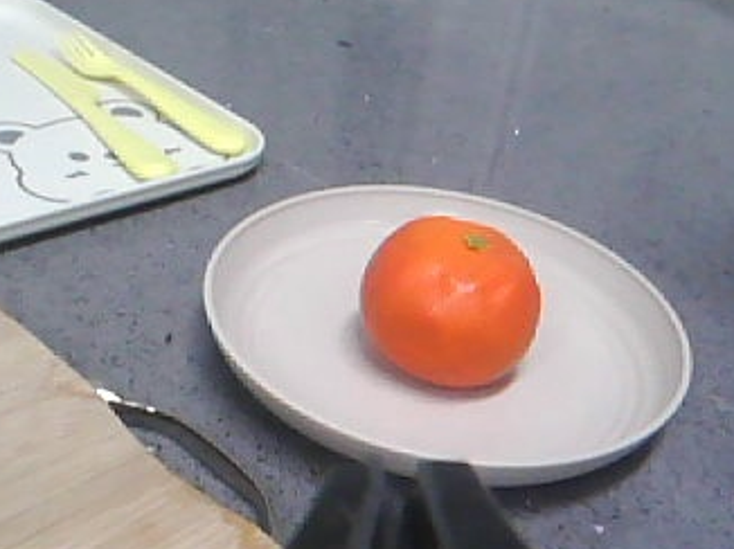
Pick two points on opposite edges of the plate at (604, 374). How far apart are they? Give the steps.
Physical size ~ 19.4 cm
Edge pixels: (205, 306), (690, 364)
Size in the image = sqrt((690 - 205)**2 + (364 - 306)**2) = 488 px
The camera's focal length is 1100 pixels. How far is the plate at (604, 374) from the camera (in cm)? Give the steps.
Depth = focal length * physical size / size in the image = 1100 * 19.4 / 488 = 43.7 cm
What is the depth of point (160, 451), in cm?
38.7
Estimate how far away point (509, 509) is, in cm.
39.1
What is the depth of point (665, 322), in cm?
46.8
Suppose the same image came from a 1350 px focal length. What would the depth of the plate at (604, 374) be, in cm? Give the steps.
Depth = focal length * physical size / size in the image = 1350 * 19.4 / 488 = 53.7 cm
